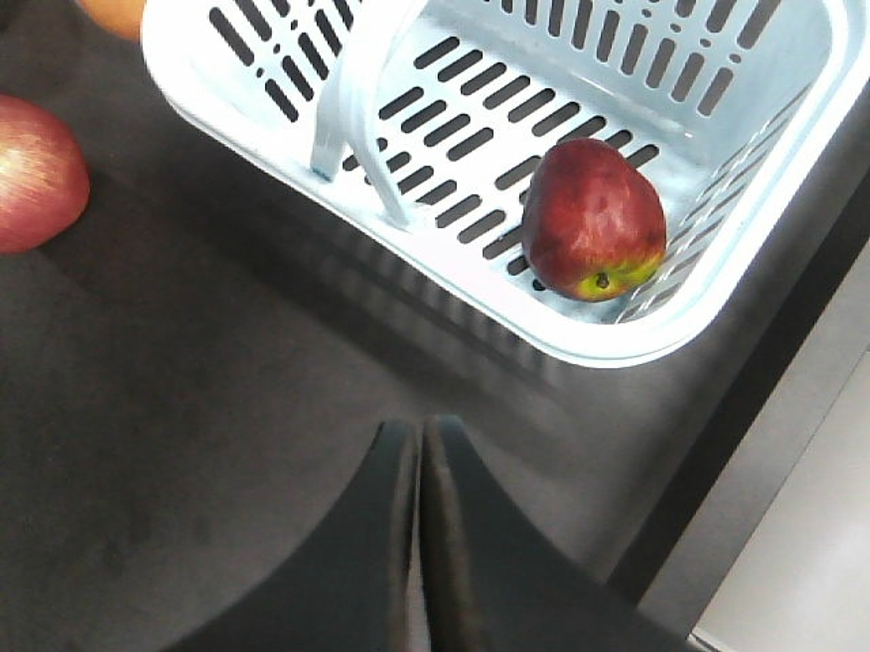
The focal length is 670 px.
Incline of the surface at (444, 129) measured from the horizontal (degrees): 3
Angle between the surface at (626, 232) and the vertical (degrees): 61
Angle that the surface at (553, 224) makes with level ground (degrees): 38
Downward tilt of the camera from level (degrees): 77
